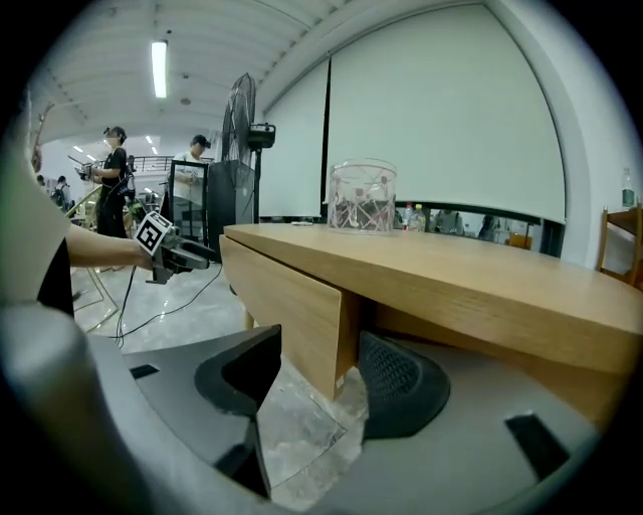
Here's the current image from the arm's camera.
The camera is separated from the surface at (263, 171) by 220.7 cm.
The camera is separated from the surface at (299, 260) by 10.6 cm.
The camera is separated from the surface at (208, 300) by 76.4 cm.
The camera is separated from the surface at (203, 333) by 51.0 cm.
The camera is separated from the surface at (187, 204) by 114.2 cm.
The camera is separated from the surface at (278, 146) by 182.7 cm.
